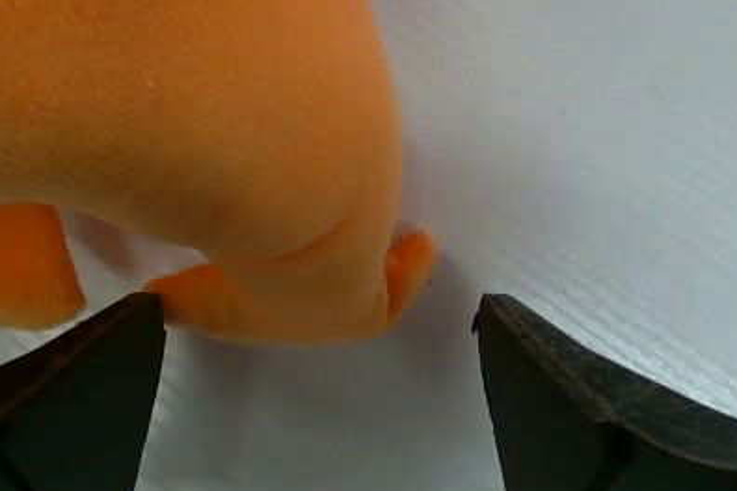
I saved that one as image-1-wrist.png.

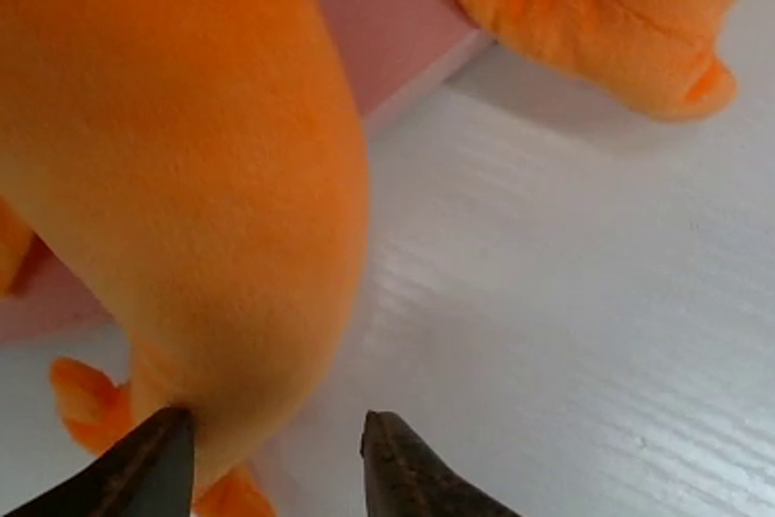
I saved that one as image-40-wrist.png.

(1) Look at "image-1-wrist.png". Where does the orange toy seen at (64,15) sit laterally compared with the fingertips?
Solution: Left: 1.1 in
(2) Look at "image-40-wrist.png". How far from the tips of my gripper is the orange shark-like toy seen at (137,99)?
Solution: 2.5 in
